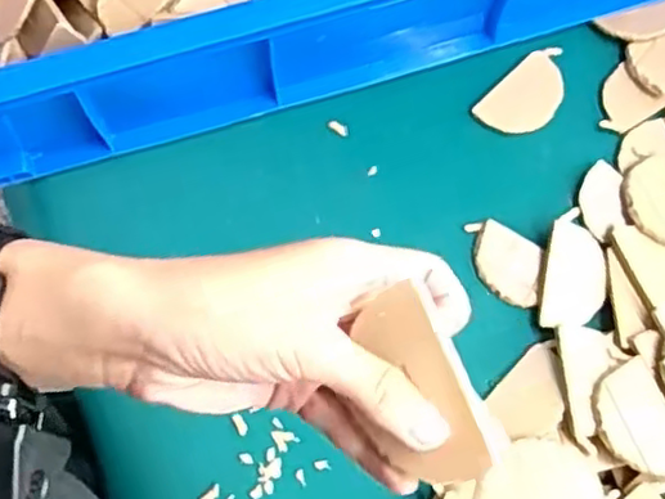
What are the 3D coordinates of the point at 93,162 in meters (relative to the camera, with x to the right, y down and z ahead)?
(-0.166, -0.060, 0.536)

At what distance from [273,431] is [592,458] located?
7.63 inches

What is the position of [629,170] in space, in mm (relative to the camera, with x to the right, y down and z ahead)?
(202, -54, 525)

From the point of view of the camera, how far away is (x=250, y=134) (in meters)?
0.546

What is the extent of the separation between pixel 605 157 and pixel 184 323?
15.16 inches

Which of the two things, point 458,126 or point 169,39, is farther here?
point 458,126

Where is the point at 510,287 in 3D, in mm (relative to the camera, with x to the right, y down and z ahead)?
(117, 25, 509)

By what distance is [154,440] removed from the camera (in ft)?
1.570

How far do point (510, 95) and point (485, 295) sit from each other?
147 mm

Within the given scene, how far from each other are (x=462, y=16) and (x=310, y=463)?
1.089 ft

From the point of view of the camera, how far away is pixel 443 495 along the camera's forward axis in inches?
17.75

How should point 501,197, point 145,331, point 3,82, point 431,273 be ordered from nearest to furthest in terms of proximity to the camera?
point 145,331 → point 431,273 → point 3,82 → point 501,197

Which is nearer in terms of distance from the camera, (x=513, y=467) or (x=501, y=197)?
(x=513, y=467)

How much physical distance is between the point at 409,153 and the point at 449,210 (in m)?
0.050

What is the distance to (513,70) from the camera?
55.3 centimetres

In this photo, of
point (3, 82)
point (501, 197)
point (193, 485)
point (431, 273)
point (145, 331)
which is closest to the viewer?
point (145, 331)

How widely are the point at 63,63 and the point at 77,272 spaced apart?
0.712 ft

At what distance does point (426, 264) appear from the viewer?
291mm

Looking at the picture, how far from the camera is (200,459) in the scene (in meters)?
0.477

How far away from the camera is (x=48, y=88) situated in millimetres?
429

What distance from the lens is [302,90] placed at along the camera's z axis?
0.547m

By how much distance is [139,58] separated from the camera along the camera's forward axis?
17.07 inches

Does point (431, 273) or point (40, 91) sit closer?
point (431, 273)
